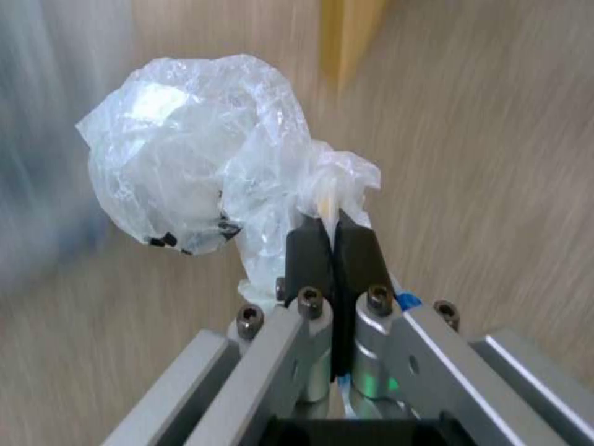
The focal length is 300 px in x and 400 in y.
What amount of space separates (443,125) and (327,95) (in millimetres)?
128

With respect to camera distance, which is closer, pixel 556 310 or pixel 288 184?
pixel 288 184

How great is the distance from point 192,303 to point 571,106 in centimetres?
41.0

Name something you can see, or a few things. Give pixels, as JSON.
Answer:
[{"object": "crumpled clear plastic wad", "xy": [192, 155]}]

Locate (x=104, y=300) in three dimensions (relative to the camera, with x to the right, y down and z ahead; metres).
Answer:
(-0.182, 0.055, 0.283)

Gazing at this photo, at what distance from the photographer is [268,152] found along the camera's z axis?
133mm

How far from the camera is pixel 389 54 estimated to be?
35.5cm

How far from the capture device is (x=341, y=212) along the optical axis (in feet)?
0.433

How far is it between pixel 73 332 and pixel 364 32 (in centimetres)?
35.9

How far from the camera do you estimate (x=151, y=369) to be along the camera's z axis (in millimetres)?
258

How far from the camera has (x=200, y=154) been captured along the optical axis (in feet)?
0.455

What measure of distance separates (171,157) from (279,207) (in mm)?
53

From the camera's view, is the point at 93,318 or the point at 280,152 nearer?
the point at 280,152

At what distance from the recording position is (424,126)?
1.042ft

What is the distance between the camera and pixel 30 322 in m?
0.284

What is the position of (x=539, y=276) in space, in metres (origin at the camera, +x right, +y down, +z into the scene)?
(0.209, 0.035, 0.257)

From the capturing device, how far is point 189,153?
139mm

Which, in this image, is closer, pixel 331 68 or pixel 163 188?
pixel 163 188
